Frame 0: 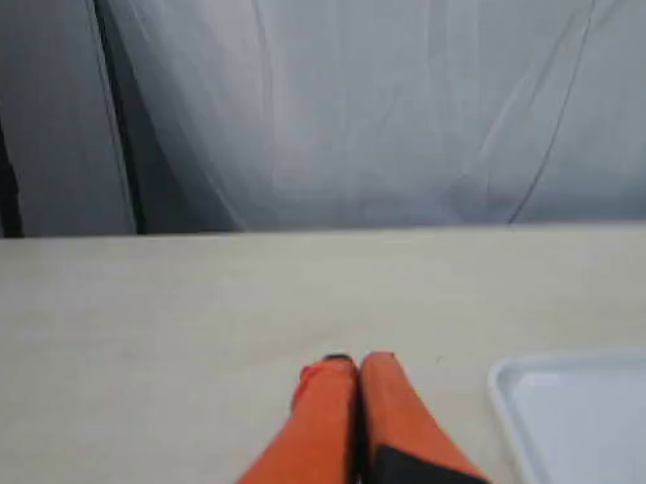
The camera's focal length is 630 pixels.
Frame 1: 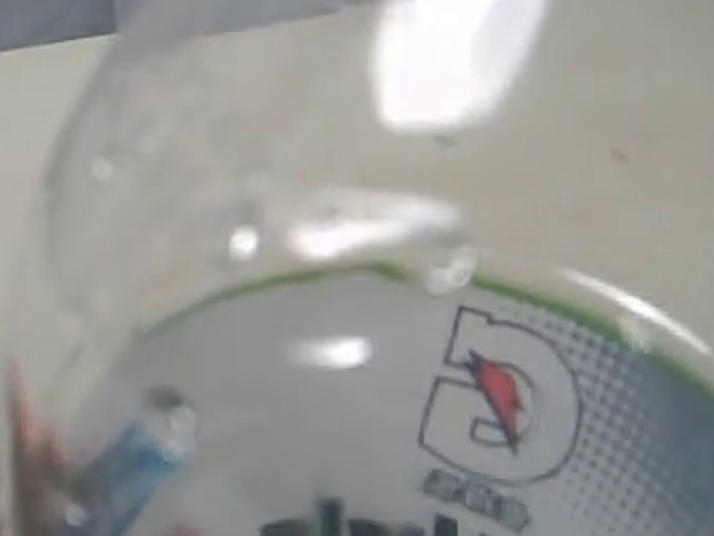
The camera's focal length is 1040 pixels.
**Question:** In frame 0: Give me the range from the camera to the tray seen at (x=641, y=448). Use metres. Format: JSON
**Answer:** {"answer_m": 0.398}

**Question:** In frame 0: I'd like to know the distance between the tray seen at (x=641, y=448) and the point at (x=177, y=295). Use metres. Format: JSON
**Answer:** {"answer_m": 0.411}

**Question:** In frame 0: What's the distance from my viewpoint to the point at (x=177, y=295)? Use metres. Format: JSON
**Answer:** {"answer_m": 0.612}

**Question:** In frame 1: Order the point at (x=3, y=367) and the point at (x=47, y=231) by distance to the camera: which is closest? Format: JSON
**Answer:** {"answer": "point at (x=3, y=367)"}

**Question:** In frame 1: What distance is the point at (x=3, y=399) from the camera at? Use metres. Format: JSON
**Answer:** {"answer_m": 0.294}

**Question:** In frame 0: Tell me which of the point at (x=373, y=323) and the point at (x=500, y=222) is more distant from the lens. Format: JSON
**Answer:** {"answer": "point at (x=500, y=222)"}

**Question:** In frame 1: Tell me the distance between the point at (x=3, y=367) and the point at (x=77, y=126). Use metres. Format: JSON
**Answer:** {"answer_m": 0.139}

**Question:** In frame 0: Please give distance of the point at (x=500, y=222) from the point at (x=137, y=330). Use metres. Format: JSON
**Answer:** {"answer_m": 0.446}

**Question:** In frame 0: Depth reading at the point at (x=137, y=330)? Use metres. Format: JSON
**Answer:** {"answer_m": 0.559}

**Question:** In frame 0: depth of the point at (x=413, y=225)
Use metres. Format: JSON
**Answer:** {"answer_m": 0.782}

